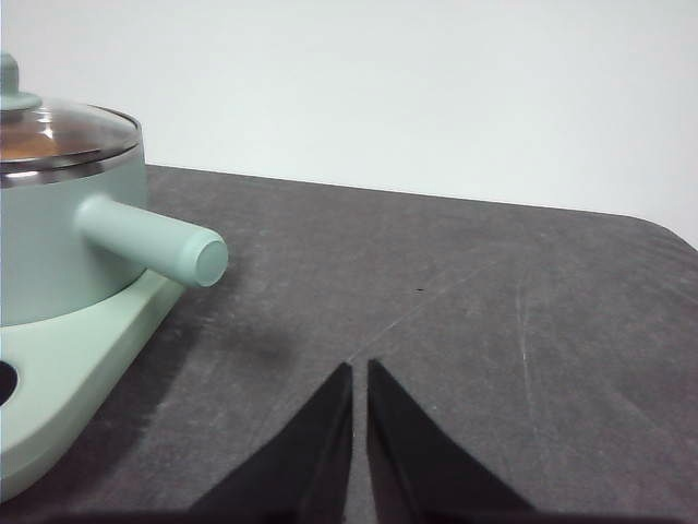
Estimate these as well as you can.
Does this frame include the steamer? (yes/no) -> yes
Depth to the surface at (552, 189), please. -> Looks like 702mm.
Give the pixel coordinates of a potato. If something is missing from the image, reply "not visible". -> not visible
How far is the surface at (254, 155) from the surface at (28, 22)? -> About 336mm, straight-line.
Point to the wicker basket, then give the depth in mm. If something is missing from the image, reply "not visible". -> not visible
